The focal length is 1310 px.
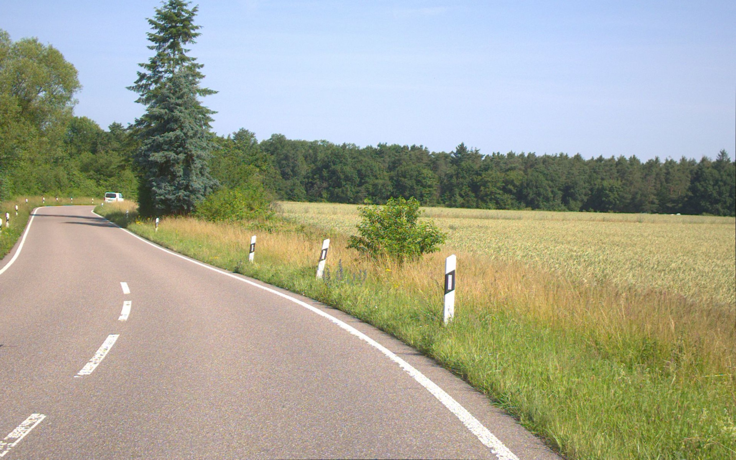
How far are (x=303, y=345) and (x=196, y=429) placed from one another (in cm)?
540

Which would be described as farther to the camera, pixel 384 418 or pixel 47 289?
pixel 47 289

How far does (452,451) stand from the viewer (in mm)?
8221

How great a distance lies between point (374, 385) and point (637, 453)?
3.92 m

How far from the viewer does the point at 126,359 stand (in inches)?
525

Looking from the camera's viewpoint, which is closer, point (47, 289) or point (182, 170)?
point (47, 289)

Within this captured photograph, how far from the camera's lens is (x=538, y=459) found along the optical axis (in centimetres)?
795

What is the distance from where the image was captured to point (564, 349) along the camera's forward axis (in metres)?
13.2

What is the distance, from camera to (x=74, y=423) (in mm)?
9466

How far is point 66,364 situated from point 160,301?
332 inches

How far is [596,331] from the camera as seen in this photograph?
1522cm

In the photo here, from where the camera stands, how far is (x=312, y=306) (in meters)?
20.6

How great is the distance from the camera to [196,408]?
10072mm

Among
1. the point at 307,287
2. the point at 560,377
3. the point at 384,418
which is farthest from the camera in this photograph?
the point at 307,287

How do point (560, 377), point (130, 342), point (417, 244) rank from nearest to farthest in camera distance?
point (560, 377), point (130, 342), point (417, 244)

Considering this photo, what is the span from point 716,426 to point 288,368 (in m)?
5.20

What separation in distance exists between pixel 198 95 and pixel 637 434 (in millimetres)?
72127

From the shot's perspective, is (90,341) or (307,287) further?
(307,287)

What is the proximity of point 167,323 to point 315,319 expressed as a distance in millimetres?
2093

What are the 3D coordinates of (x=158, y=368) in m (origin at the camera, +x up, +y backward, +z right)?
(-1.36, -12.55, -1.98)

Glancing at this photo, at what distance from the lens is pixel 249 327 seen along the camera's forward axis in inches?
664

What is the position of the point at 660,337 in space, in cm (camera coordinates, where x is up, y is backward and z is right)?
(-116, -1375, 309)

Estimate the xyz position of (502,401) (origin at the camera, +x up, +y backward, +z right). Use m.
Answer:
(-1.39, -10.43, 1.09)
